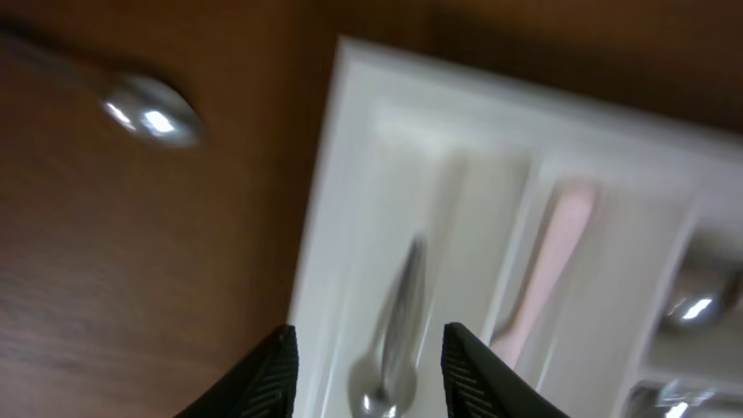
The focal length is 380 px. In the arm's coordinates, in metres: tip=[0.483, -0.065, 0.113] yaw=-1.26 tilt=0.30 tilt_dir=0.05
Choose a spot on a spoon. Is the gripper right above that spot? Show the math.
Spoon: at (143, 103)
Spot straight below the gripper: (354, 236)
Offset right in the picture ~ -0.109 m
Offset up in the picture ~ 0.072 m
Picture right, in the arm's axes = (cos(yaw), sin(yaw)) = (cos(-1.26), sin(-1.26)) = (0.306, -0.952)
Picture up, in the arm's axes = (-sin(yaw), cos(yaw)) = (0.952, 0.306)
Move = offset right * picture right + offset up * picture up = -0.109 * (0.306, -0.952) + 0.072 * (0.952, 0.306) = (0.035, 0.126) m
Target = tip + move = (0.483, -0.065) + (0.035, 0.126) = (0.518, 0.061) m
Distance to move = sqrt(0.035**2 + 0.126**2) = 0.131 m
Lined up (within 0.02 m)? 0.131 >= 0.02, so no
